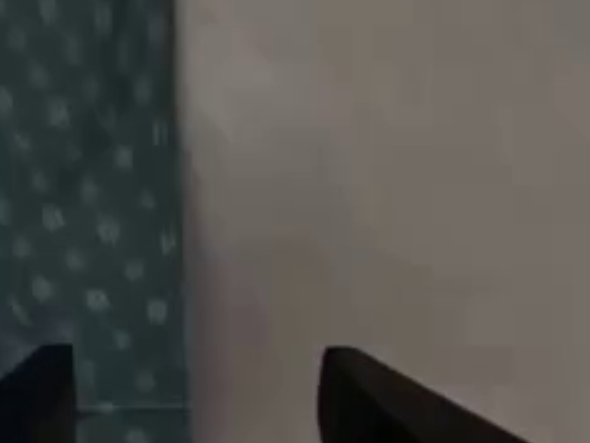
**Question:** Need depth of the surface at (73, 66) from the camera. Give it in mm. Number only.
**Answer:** 143

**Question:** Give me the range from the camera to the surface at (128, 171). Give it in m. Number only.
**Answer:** 0.145

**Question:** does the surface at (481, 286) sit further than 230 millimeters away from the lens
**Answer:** No

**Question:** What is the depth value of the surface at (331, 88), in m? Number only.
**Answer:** 0.147

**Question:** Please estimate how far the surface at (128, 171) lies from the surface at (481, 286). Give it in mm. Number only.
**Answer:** 65

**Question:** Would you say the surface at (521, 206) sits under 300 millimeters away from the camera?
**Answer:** Yes

